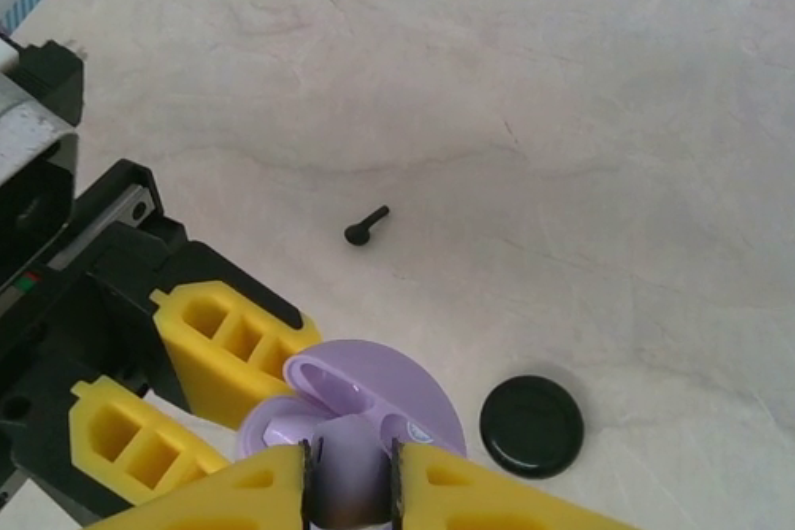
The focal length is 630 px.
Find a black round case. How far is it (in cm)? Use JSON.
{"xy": [532, 424], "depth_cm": 29.9}
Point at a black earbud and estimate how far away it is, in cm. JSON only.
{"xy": [365, 227], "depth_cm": 38.5}
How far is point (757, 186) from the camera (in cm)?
32.2
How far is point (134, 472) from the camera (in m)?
0.136
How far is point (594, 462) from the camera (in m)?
0.299
